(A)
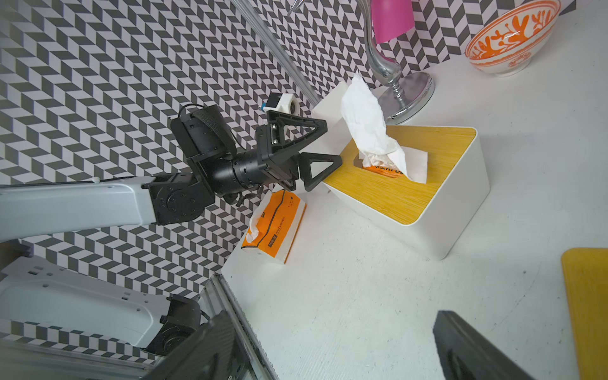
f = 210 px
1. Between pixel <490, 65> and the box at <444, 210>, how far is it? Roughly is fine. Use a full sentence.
Going straight from the box at <444, 210> to pixel <490, 65> covers 11 in.
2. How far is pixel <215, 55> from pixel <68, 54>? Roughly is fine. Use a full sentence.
A string stretched from pixel <215, 55> to pixel <68, 54> would measure 13 in.
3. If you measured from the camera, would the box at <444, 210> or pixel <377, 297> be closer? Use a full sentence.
Checking the box at <444, 210> against pixel <377, 297>, the one with less depth is the box at <444, 210>.
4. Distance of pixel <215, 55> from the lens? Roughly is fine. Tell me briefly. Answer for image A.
The depth at pixel <215, 55> is 26 in.
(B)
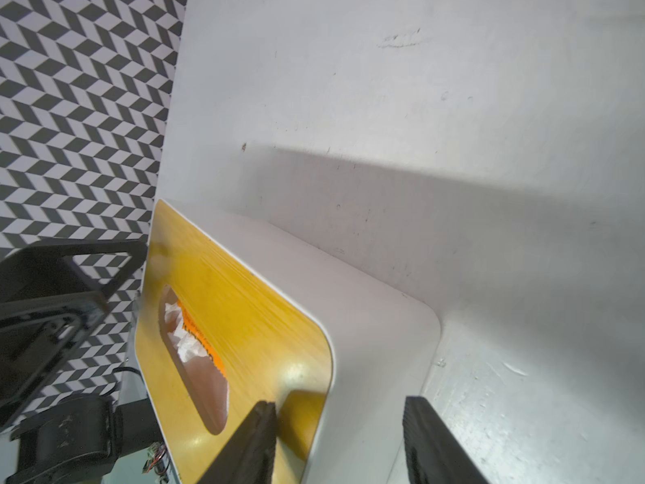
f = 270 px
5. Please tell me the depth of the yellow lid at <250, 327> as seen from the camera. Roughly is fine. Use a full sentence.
The yellow lid at <250, 327> is at a depth of 4 in.
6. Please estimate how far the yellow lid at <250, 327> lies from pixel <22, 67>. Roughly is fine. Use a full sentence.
The estimated distance from pixel <22, 67> to the yellow lid at <250, 327> is 23 in.
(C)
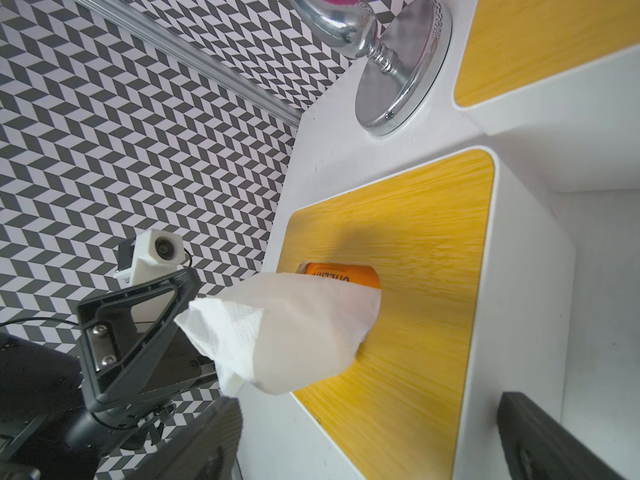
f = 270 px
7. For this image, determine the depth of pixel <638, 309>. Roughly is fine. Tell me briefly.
The z-distance from the camera to pixel <638, 309> is 4 in.
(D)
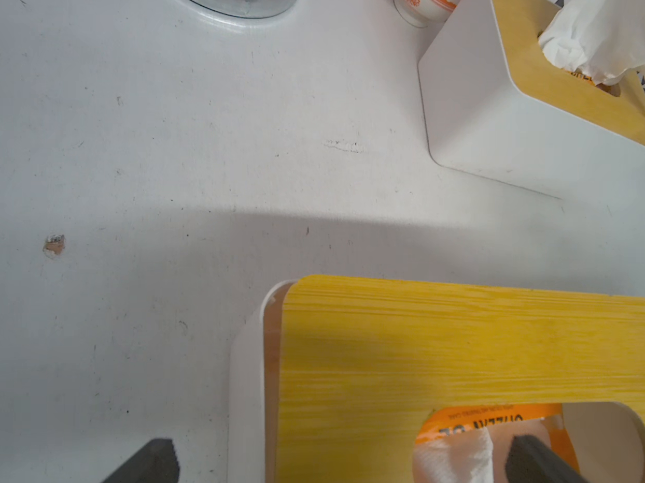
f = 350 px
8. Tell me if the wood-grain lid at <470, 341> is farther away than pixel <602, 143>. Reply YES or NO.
NO.
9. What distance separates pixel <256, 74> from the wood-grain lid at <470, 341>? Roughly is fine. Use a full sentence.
The distance of pixel <256, 74> from the wood-grain lid at <470, 341> is about 10 in.
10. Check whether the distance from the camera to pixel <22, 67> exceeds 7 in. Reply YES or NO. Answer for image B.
YES.
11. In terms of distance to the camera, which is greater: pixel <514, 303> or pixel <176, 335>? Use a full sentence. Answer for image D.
Ranking pixel <514, 303> and pixel <176, 335> by depth, the farther comes out as pixel <176, 335>.
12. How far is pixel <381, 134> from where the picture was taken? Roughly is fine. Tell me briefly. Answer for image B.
The camera is separated from pixel <381, 134> by 7 in.
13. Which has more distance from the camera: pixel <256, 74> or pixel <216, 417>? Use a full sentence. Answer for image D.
Looking at pixel <216, 417> and pixel <256, 74>, the one further back is pixel <256, 74>.
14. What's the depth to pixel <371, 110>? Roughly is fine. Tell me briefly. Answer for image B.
Measured from the camera, pixel <371, 110> is 7 in away.
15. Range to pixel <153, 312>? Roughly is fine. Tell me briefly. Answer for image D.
Pixel <153, 312> has a depth from the camera of 8 in.
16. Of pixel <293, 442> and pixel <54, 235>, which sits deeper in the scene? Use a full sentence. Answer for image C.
Ranking pixel <293, 442> and pixel <54, 235> by depth, the farther comes out as pixel <54, 235>.
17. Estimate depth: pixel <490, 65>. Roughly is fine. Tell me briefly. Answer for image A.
Pixel <490, 65> sits 14 in from the camera.
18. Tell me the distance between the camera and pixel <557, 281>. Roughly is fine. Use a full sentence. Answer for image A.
Relative to the camera, pixel <557, 281> sits at a depth of 8 in.
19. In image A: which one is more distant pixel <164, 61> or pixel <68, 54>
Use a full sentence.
When pixel <164, 61> and pixel <68, 54> are compared by camera distance, the farther is pixel <164, 61>.
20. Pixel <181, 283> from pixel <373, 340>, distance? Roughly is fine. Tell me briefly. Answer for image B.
From pixel <181, 283> to pixel <373, 340> it is 5 in.
